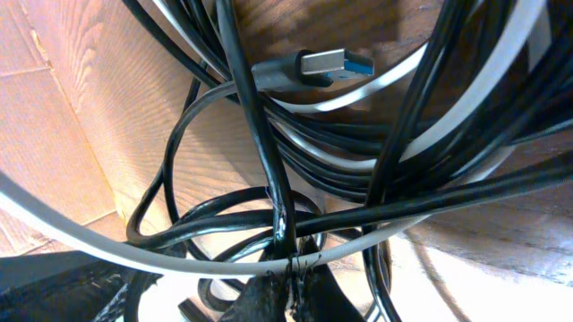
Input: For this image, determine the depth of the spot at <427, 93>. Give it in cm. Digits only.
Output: 6.2
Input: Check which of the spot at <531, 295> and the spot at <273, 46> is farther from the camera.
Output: spot at <273, 46>
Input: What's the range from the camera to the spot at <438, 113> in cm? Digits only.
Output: 7.0
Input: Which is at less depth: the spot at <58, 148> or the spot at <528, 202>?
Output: spot at <528, 202>
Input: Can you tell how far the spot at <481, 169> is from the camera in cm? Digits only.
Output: 6.2
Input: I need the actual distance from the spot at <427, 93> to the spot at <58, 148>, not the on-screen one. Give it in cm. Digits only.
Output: 86.6
